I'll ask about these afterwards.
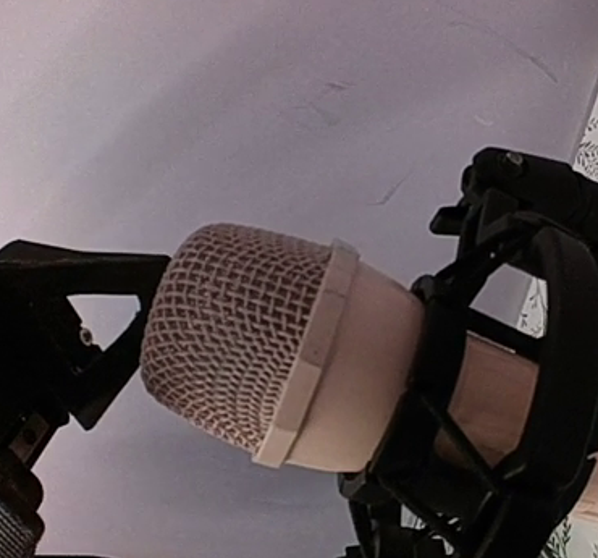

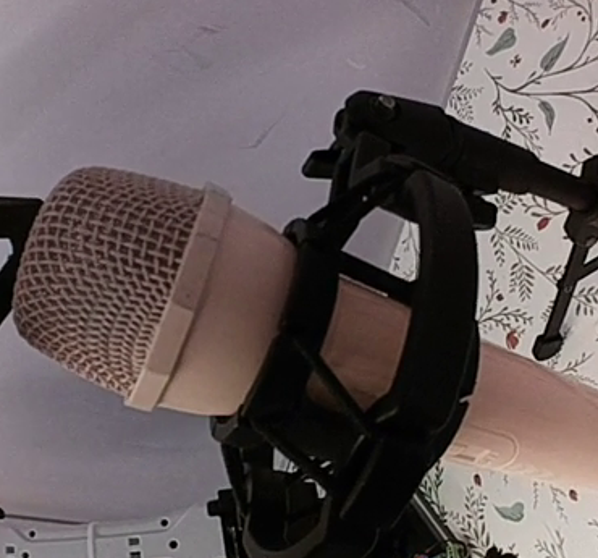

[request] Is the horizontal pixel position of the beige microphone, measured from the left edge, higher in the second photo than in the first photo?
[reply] no
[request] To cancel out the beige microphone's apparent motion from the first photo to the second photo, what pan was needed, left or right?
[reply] left
